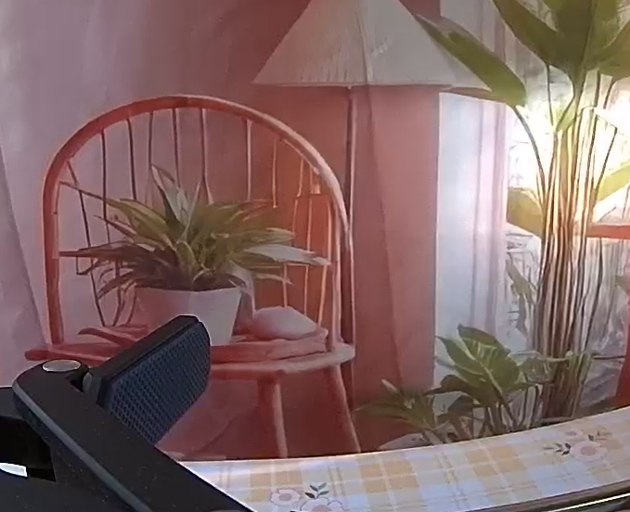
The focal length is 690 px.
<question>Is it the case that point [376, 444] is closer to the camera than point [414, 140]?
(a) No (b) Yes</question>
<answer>(a)</answer>
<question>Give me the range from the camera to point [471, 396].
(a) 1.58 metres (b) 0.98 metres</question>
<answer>(b)</answer>
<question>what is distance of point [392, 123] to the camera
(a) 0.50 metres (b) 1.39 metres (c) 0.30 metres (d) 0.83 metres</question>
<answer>(d)</answer>
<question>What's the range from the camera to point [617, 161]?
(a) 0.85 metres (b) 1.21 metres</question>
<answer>(a)</answer>
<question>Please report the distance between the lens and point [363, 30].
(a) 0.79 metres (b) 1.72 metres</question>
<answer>(a)</answer>
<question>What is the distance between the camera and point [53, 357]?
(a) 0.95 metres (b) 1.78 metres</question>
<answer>(a)</answer>
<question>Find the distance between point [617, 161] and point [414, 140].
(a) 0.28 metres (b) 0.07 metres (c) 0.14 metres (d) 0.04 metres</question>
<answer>(a)</answer>
